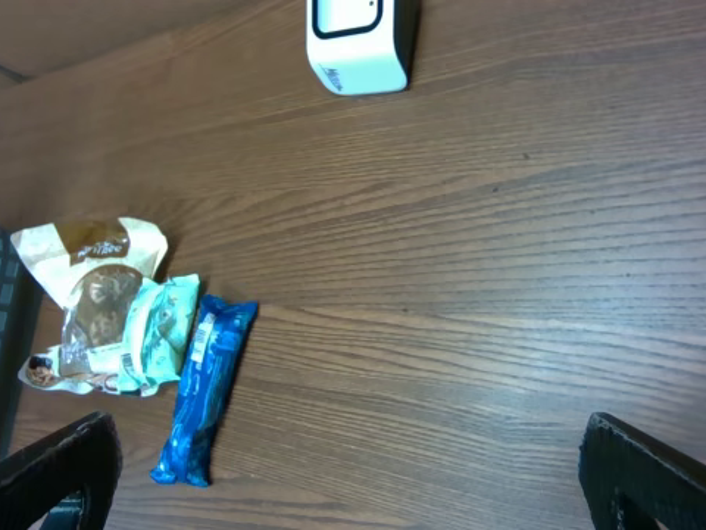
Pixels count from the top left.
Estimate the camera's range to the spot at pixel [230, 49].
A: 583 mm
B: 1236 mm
A: 583 mm

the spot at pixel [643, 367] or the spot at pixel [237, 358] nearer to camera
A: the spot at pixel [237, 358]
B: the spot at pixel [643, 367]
B: the spot at pixel [643, 367]

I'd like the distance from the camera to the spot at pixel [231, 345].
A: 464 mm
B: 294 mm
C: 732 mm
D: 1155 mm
A: 464 mm

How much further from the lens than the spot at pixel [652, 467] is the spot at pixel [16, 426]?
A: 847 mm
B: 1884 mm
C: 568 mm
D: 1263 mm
C: 568 mm

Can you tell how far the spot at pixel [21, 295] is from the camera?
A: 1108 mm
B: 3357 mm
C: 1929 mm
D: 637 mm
D: 637 mm

